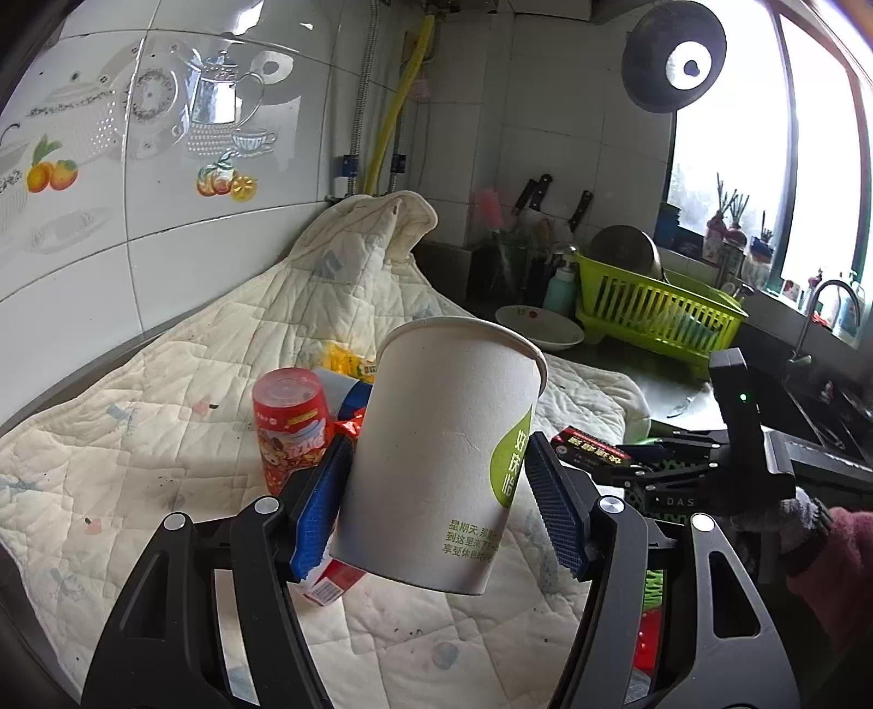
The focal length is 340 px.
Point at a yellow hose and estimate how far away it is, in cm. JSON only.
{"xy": [395, 106], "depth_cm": 48.1}
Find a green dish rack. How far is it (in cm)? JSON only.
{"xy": [661, 306], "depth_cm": 56.7}
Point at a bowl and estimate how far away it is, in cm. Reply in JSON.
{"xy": [540, 326], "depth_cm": 69.6}
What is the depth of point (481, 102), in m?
0.601
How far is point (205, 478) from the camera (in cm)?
26.1
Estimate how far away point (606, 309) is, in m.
0.620
